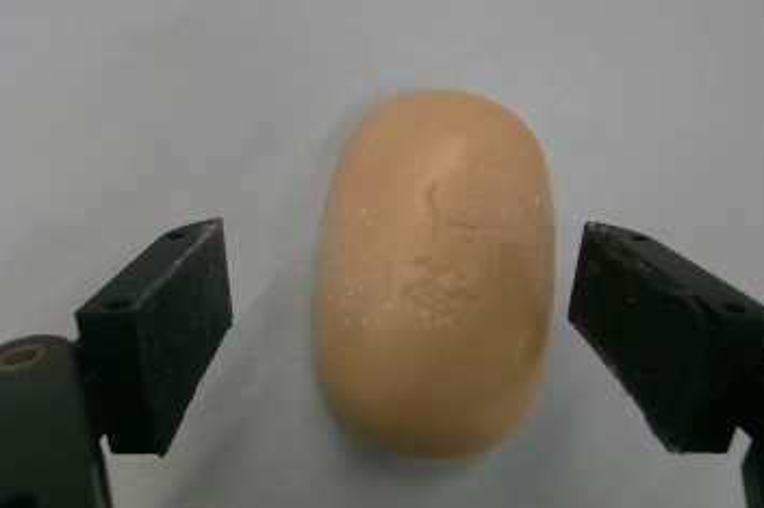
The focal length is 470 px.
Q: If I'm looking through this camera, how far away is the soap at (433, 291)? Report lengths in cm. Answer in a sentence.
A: In this image, the depth of the soap at (433, 291) is roughly 10.5 centimeters.
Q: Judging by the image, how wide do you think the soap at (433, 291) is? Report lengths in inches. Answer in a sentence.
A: For the soap at (433, 291), the width is 2.2 inches.
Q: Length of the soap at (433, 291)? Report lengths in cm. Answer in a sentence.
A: In real life, the soap at (433, 291) is about 9.0 centimeters long.
